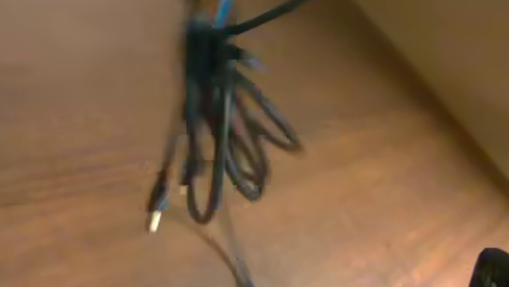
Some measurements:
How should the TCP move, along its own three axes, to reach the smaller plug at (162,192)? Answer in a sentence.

Go 7.7 cm to the left, 24.8 cm down and 34.9 cm forward.

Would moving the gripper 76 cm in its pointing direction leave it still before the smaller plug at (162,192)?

No

